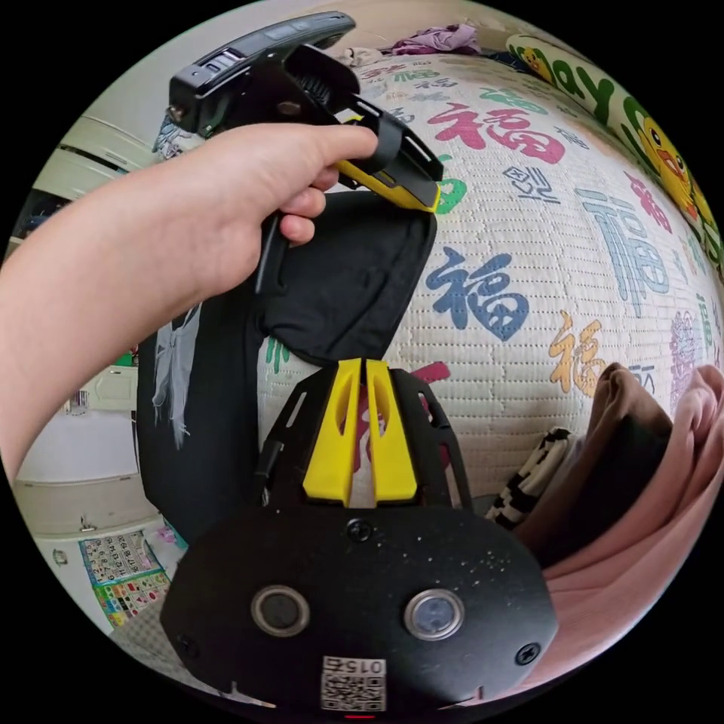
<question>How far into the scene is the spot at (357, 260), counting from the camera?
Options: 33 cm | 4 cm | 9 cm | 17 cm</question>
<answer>17 cm</answer>
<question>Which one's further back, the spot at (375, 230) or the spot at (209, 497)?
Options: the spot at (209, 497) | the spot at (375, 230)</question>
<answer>the spot at (209, 497)</answer>
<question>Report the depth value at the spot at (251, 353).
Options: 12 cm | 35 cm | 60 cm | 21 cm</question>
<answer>21 cm</answer>
